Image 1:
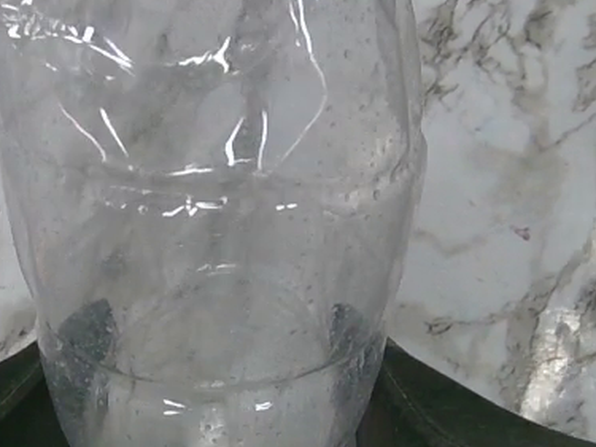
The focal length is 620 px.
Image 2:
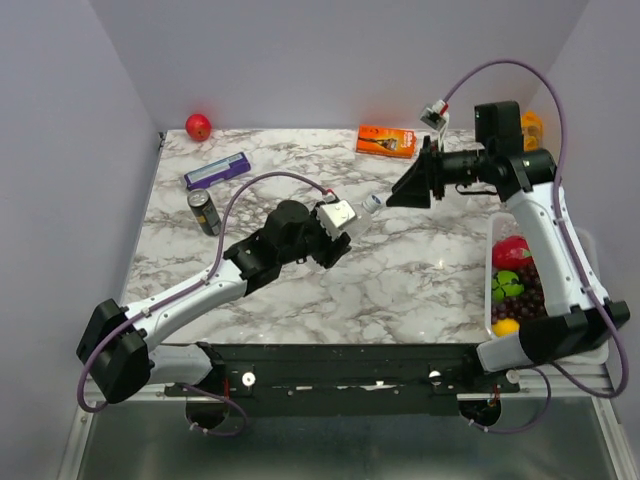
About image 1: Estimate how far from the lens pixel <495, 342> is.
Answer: 327 mm
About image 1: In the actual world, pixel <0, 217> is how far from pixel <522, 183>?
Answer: 301 mm
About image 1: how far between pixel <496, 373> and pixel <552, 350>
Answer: 31 mm
